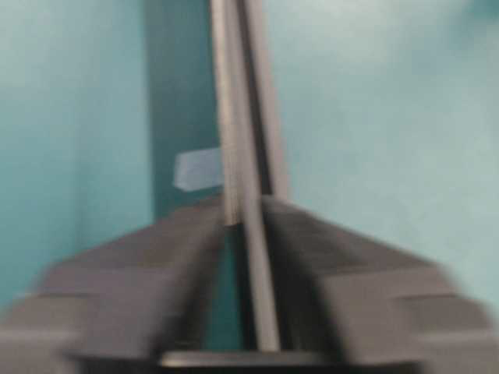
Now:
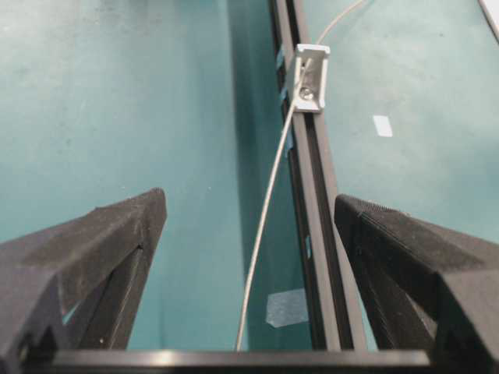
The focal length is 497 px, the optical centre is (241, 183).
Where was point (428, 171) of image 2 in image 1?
[371, 22]
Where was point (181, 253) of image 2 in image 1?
[69, 105]
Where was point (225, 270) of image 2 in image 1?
[125, 126]
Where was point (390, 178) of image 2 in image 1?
[327, 27]
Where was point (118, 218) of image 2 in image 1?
on the gripper
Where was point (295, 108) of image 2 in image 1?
out of view
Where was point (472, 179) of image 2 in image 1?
[419, 33]
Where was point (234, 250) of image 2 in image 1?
[137, 103]
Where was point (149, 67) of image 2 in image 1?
out of view
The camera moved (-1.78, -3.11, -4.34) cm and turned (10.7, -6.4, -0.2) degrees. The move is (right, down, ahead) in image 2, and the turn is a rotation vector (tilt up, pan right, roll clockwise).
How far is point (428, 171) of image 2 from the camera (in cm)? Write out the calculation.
Same point in image 1: (371, 22)
Lens distortion: small
Corrected for the turn = (371, 22) rotated by (-10.7, 6.4, 0.2) degrees = (426, 117)
Shift in y = 117 − 171 = -54 px
Pixels from centre = 117 − 183 = -66 px
Depth = (focal length × move down − pixels from centre × move ahead) / shift = (497 × (-3.11) − (-66) × (-4.34)) / (-54) = (-1545.67 − 286.44) / (-54) = -1832.11 / (-54) = 33.9 cm
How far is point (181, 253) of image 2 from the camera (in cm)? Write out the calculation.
Same point in image 1: (69, 105)
Lens distortion: small
Corrected for the turn = (69, 105) rotated by (-10.7, 6.4, 0.2) degrees = (131, 199)
Shift in y = 199 − 253 = -54 px
Pixels from centre = 199 − 183 = 16 px
Depth = (focal length × move down − pixels from centre × move ahead) / shift = (497 × (-3.11) − 16 × (-4.34)) / (-54) = (-1545.67 − (-69.44)) / (-54) = -1476.23 / (-54) = 27.3 cm
